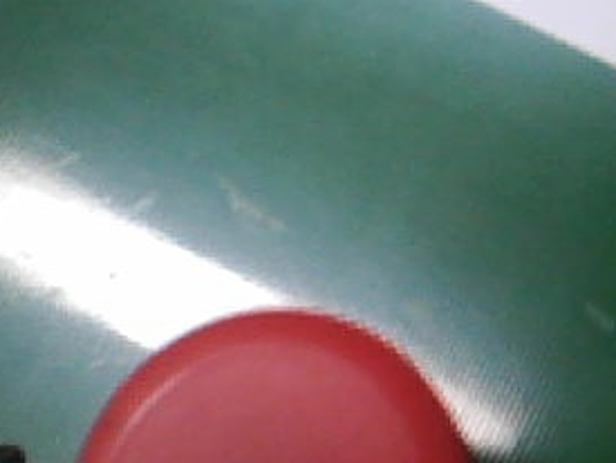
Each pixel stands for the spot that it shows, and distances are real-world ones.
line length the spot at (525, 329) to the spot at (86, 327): 7.3 centimeters
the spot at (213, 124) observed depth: 19.2 centimeters
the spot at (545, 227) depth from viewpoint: 17.9 centimeters
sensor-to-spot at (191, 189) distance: 19.0 centimeters
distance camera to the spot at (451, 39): 18.9 centimeters
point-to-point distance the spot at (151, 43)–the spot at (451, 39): 5.3 centimeters
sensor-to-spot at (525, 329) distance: 17.6 centimeters
